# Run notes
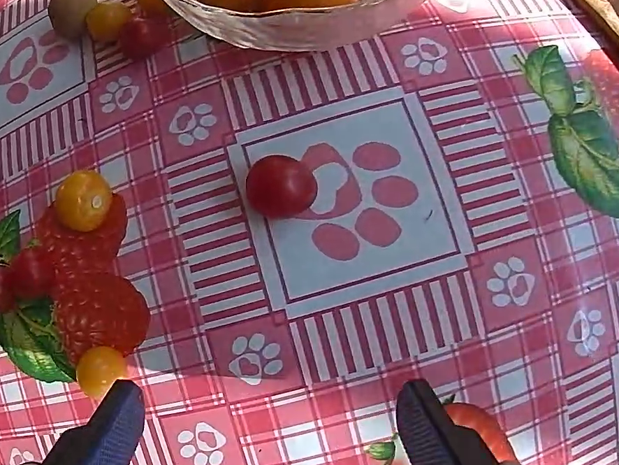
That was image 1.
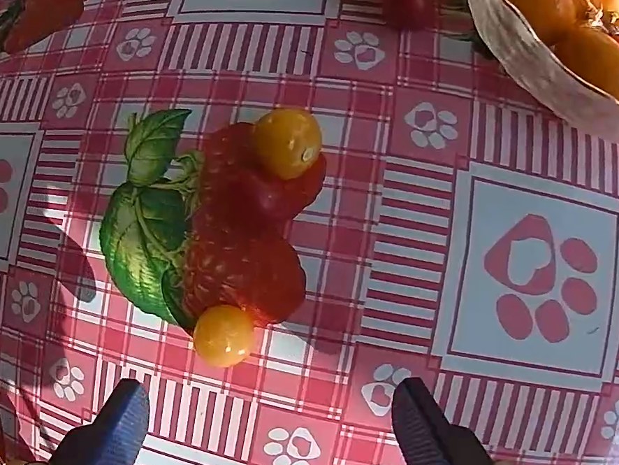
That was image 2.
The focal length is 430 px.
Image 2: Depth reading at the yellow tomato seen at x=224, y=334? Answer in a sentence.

The camera is 13.9 centimetres from the yellow tomato seen at x=224, y=334.

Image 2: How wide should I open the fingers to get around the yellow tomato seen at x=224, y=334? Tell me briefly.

Just about 2.1 centimetres.

